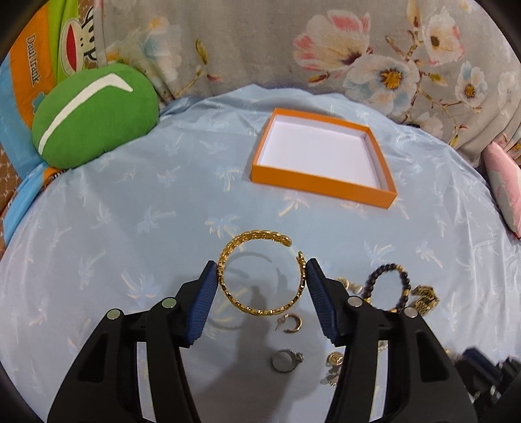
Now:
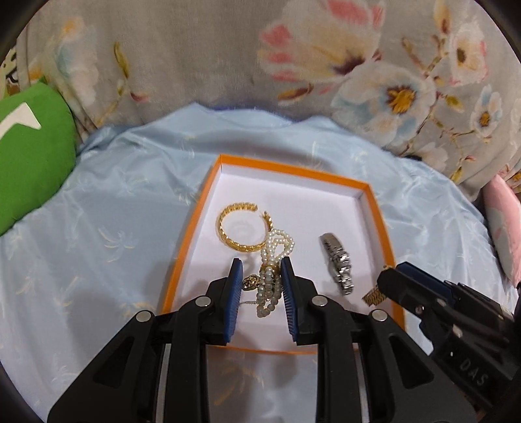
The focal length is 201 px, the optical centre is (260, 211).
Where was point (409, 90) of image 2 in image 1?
[396, 71]
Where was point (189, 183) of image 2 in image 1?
[256, 125]
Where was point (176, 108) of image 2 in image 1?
[240, 87]
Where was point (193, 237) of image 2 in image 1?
[265, 141]
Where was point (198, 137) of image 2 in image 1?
[259, 101]
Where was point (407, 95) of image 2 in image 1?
[395, 75]
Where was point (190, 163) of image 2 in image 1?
[255, 116]
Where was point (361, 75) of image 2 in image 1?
[360, 64]
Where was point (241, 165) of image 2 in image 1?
[288, 116]
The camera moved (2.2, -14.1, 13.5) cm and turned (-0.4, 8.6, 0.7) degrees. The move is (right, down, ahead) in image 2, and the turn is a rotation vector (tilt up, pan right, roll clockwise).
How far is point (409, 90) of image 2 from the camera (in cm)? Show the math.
Match in image 1: (396, 71)
Lens distortion: too large to triangulate
Depth ≈ 22.9 cm
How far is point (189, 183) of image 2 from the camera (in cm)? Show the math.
Match in image 1: (256, 125)
Lens distortion: too large to triangulate
Depth ≈ 24.0 cm
